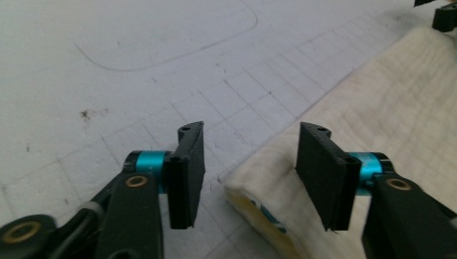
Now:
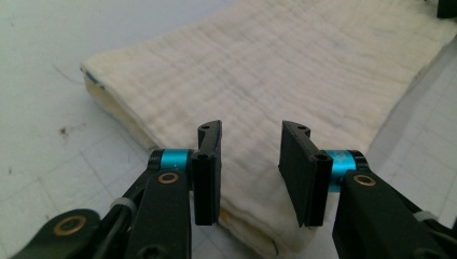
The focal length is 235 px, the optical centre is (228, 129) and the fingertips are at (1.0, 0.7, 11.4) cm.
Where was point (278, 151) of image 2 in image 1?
[296, 153]
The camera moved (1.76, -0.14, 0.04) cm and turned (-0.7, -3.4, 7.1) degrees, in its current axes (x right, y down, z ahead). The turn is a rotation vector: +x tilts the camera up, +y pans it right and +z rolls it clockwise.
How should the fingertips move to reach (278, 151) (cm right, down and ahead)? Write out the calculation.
Match in image 1: (296, 153)
Lens distortion: small
Without the rotation = (296, 153) rotated by (0.7, 3.4, -7.1) degrees = (314, 141)
Disparity in x = 314 − 278 = 36 px
Pixels from centre = 314 − 228 = 86 px
Depth = (focal length × move right − pixels from centre × move ahead) / disparity = (235 × 1.76 − 86 × 0.04) / 36 = (413.6 − 3.44) / 36 = 410.16 / 36 = 11.4 cm
Right of the camera = (x − centre x) × depth / focal length = (278 − 228) × 11.4 / 235 = 2.4 cm
Down from the camera = (y − centre y) × depth / focal length = (151 − 129) × 11.4 / 235 = 1.1 cm
From the fingertips = (right, down, depth) − fingertips = (2.4, 1.1, 11.4) − (1.0, 0.7, 11.4) = (1.4, 0.4, 0.0) cm
Is that point where the fingertips would close? yes
